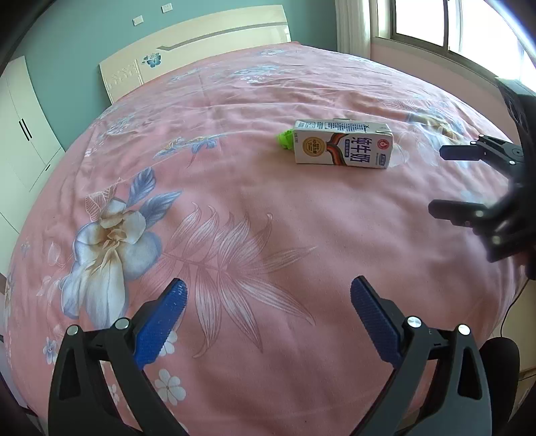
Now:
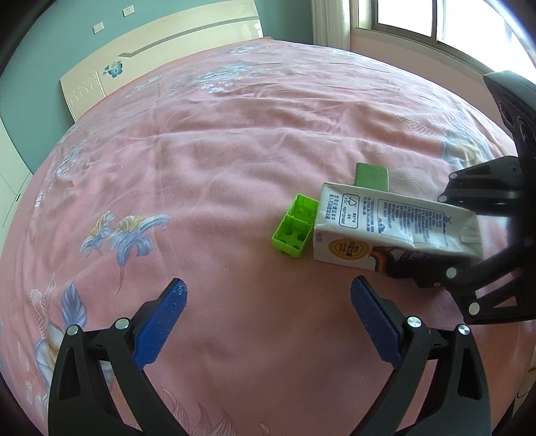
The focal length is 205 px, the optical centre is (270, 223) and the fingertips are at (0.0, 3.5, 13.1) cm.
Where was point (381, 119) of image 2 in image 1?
[364, 100]
